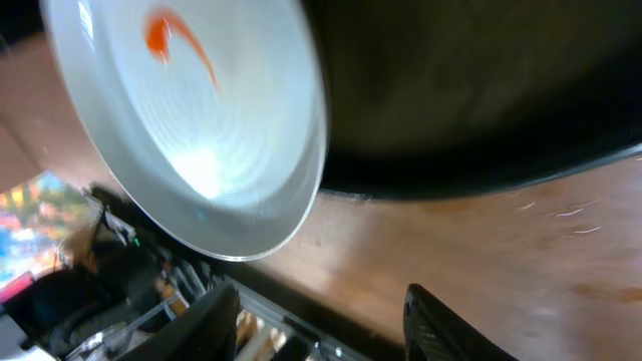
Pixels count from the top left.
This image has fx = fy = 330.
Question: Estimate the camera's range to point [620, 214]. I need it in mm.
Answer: Approximately 114 mm

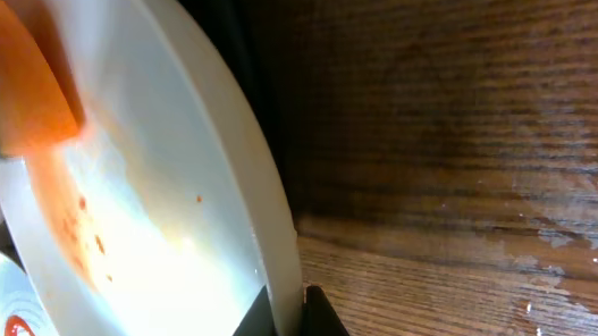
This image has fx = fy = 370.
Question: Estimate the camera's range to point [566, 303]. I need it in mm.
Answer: Approximately 90 mm

